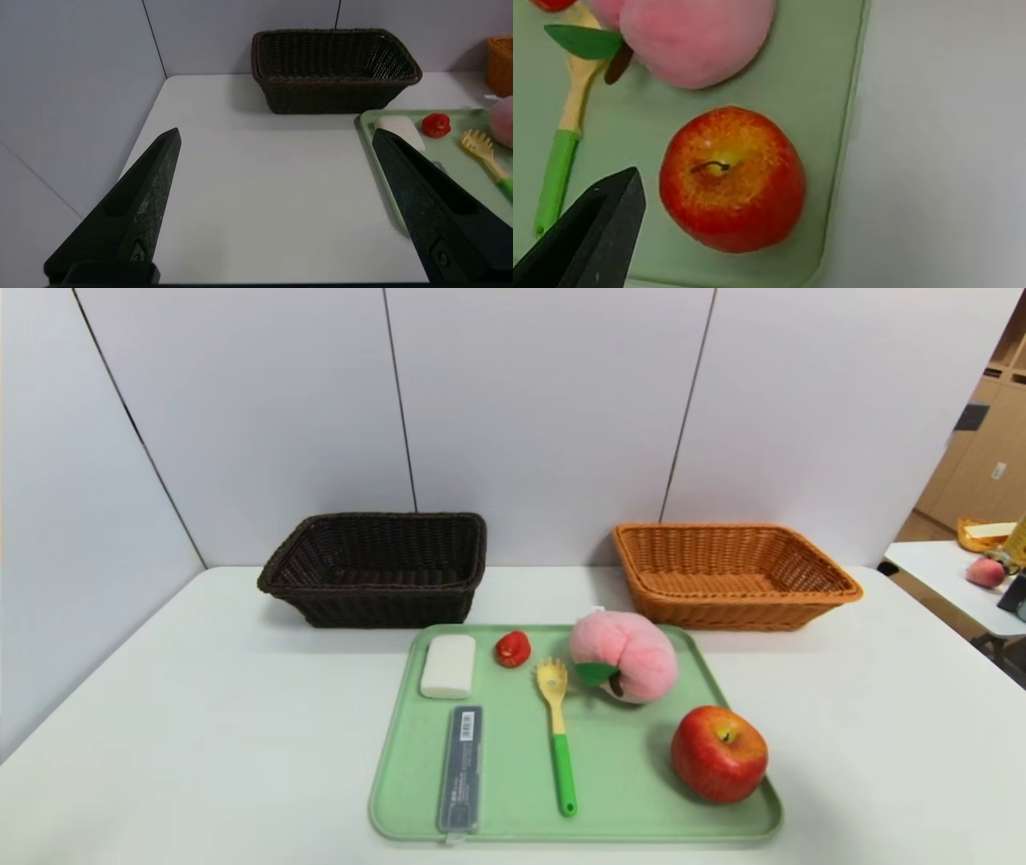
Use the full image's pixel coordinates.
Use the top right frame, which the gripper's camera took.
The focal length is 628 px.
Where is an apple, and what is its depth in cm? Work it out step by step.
Pixel: (733, 178)
Edges: (664, 156), (804, 204)
Apparent span = sqrt((804 - 664)^2 + (204 - 156)^2) = 148 px
True span ≈ 7.9 cm
Depth = focal length * true span / apparent span = 628 * 7.9 / 148 = 33.5 cm
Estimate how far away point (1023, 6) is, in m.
0.403
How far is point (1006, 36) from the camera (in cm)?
39.8
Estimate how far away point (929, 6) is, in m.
0.416
